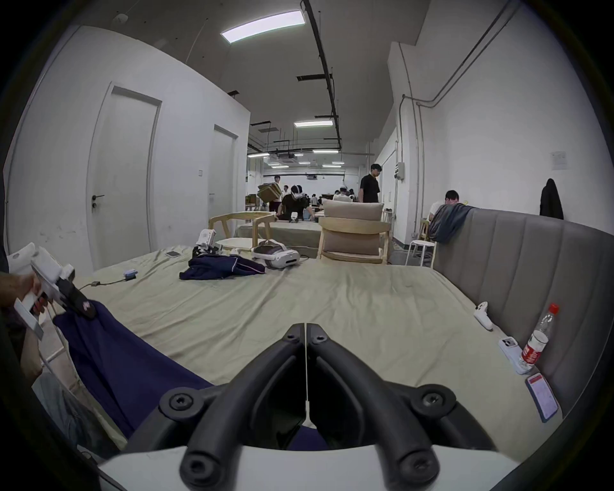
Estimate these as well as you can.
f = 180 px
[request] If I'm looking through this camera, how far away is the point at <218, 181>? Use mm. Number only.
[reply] 3038
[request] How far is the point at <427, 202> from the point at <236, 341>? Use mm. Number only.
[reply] 3880
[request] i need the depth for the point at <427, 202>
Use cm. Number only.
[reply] 306.5
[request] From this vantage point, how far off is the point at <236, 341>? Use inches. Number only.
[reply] 15.0
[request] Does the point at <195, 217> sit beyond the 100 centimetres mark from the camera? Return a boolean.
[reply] True
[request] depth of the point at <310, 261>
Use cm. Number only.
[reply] 105.2
